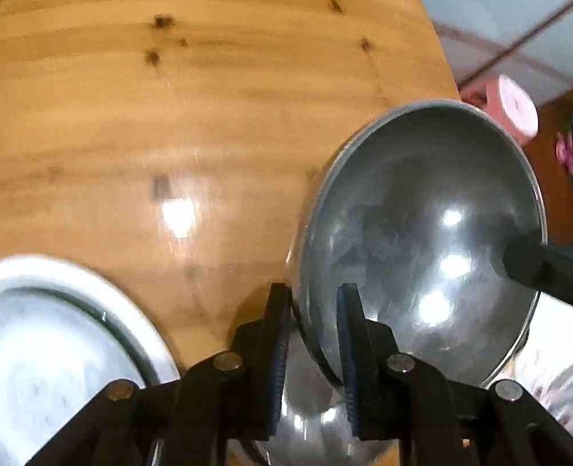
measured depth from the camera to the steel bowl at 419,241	143 mm
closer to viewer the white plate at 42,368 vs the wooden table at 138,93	the white plate
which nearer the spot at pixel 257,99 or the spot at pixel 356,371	the spot at pixel 356,371
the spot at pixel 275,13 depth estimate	344 mm
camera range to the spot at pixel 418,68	396 mm
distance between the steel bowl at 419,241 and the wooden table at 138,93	270 mm
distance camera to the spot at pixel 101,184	261 mm
